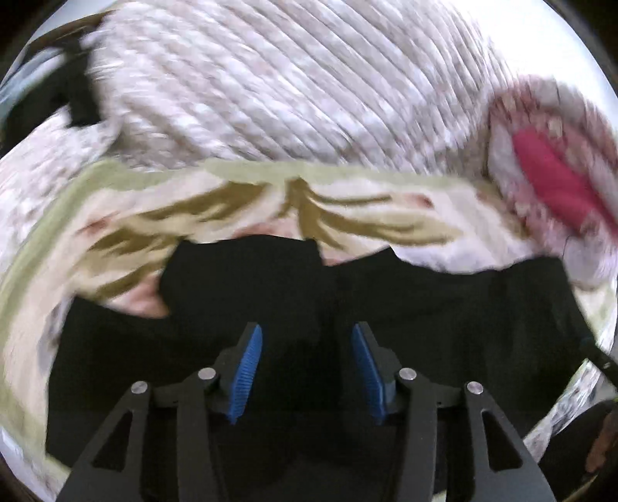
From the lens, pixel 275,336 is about 17 cm away.
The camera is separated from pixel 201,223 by 27 cm.
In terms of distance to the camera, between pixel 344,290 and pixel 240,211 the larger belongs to pixel 240,211.
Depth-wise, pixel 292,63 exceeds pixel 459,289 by 11 cm.
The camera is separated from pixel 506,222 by 34 cm.
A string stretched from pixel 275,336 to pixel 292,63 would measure 44 cm.
